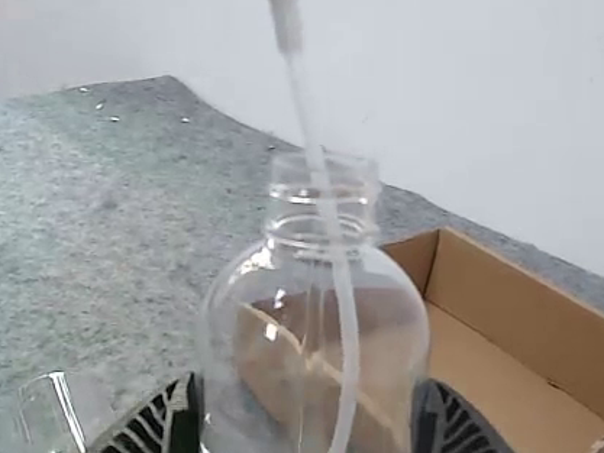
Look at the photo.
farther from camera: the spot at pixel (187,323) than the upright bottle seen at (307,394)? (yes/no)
Yes
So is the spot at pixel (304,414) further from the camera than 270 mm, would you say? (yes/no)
No
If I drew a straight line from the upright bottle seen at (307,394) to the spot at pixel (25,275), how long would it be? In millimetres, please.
322 mm
